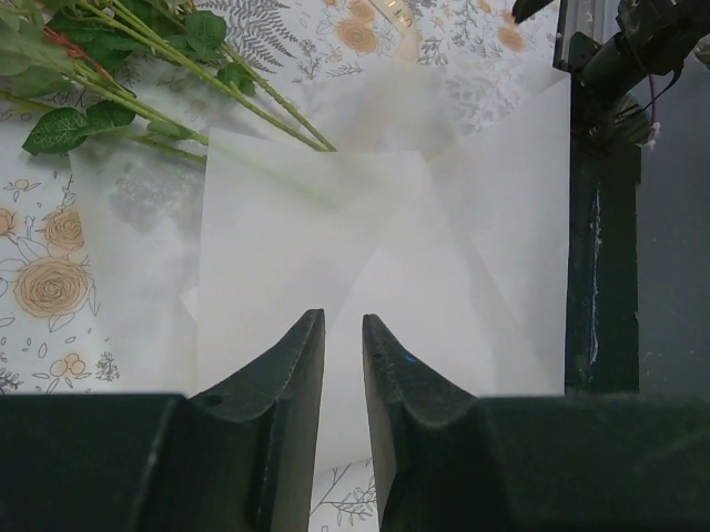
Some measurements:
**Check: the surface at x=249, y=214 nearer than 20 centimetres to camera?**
nope

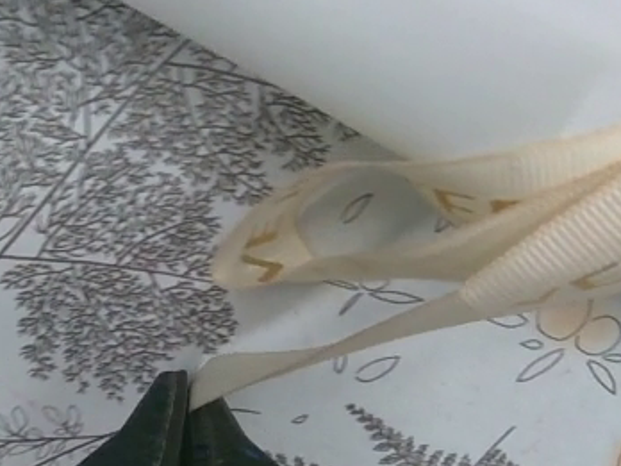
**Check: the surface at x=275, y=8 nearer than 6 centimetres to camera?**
nope

